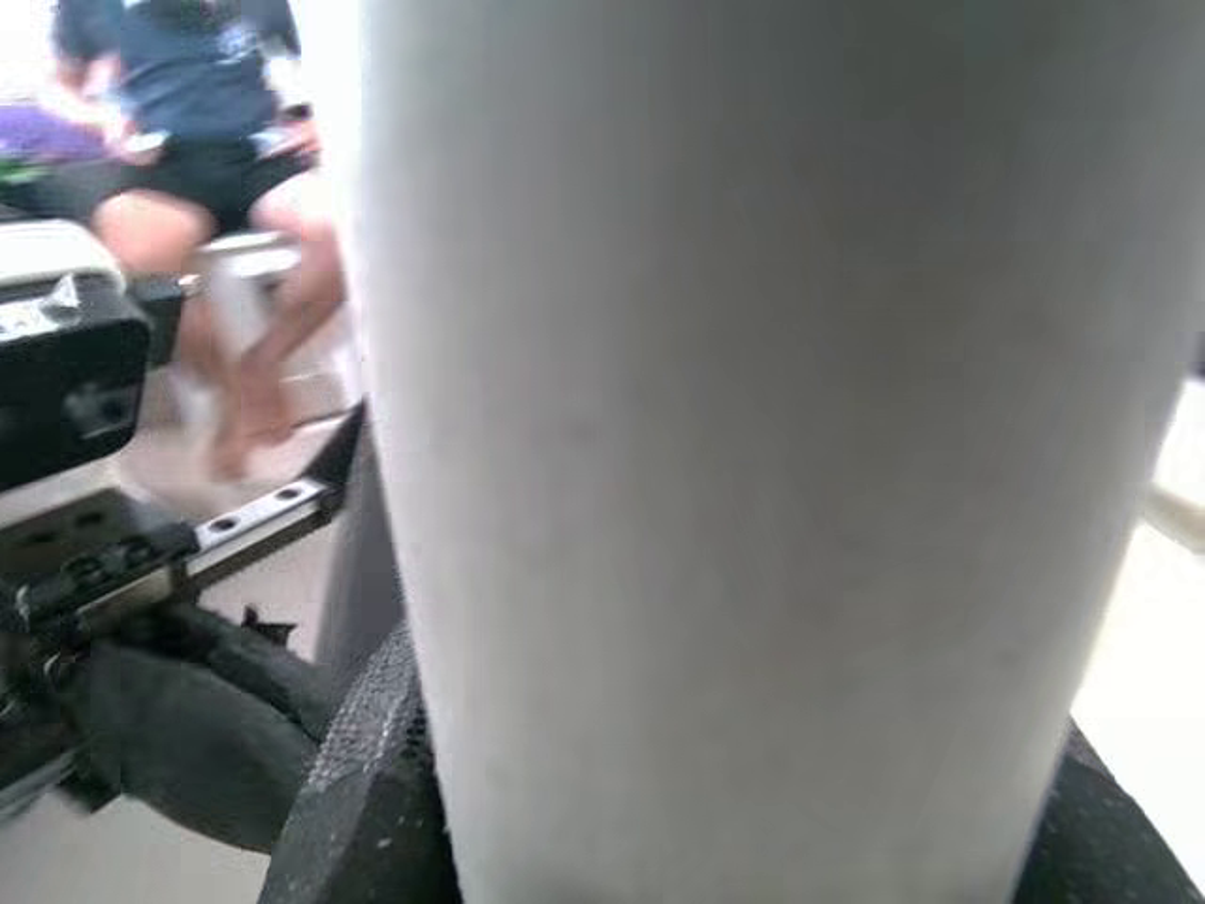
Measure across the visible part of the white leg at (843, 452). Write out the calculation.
True size ~ 5.3 cm
Edges: (379, 452), (1156, 452)
Size in the image = 1156 - 379 = 777 px
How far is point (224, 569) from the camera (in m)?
0.174
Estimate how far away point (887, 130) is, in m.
0.038
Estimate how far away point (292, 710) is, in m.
0.137
